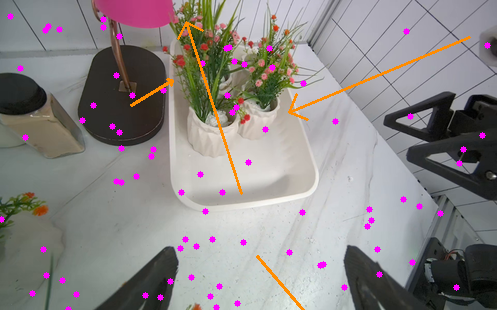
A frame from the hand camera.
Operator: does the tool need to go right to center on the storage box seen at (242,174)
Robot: Nope.
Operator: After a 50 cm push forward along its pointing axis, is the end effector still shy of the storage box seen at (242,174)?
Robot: Nope.
